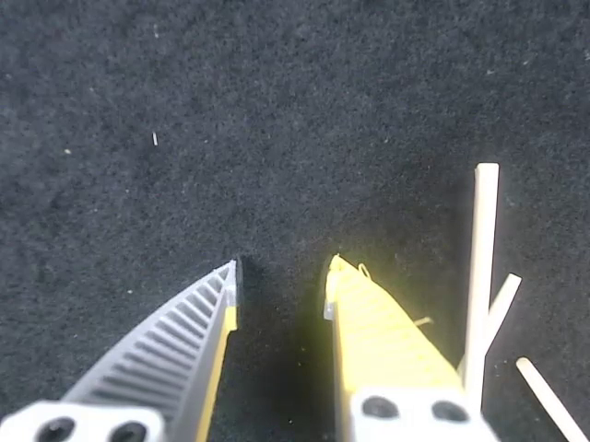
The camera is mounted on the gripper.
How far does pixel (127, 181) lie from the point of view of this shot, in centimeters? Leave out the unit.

12.6

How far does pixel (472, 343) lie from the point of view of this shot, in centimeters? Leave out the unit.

14.1

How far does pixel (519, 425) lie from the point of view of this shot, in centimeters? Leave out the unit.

15.0

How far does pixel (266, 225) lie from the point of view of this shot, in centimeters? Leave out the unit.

13.1

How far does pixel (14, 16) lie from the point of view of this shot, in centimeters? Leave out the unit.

12.1

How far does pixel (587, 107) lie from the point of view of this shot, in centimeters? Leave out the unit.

13.5

